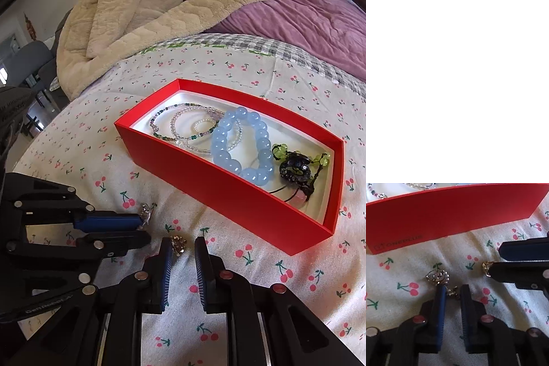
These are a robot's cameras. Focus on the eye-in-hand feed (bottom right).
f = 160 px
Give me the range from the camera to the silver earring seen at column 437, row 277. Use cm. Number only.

12.3

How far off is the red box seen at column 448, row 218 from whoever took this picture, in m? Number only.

0.112

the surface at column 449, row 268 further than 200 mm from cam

no

